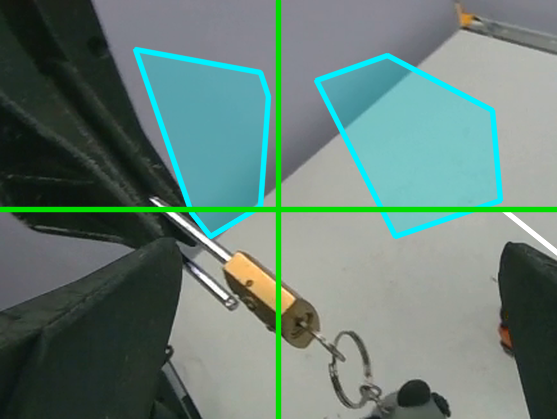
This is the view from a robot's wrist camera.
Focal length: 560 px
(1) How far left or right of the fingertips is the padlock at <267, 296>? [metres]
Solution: 0.019 m to the left
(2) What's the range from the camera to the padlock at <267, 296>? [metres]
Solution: 0.152 m
